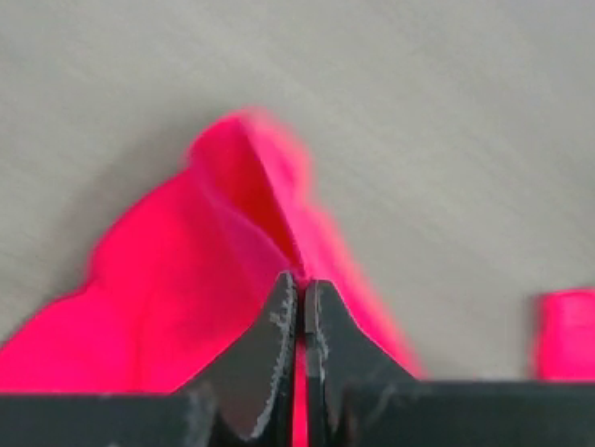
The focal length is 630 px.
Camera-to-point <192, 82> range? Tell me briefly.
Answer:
Close to 13.1 inches.
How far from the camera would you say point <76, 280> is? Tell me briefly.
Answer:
I'd say 11.4 inches.
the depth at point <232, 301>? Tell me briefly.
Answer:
That's 11.7 inches.
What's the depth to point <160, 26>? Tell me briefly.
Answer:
About 12.8 inches.
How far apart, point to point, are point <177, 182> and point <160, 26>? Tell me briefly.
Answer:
About 3.3 inches, straight-line.
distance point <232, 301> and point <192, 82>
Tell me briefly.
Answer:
Estimated: 4.7 inches.
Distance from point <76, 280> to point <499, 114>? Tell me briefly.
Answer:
About 12.5 inches.
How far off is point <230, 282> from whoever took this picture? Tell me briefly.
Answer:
Maybe 11.7 inches.
